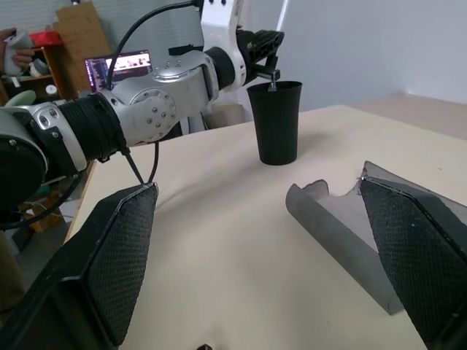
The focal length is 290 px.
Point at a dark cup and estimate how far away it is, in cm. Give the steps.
Position in the image: (284, 133)
Opposite edges: (255, 123), (298, 123)
Span in pixels = 298 − 255 = 43 px
True span ≈ 6.7 cm
Distance from the camera = focal length × true span / span in pixels = 290 × 6.7 / 43 = 45.2 cm
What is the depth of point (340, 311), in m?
0.206
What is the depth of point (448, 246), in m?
0.061
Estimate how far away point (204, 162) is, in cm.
49.0
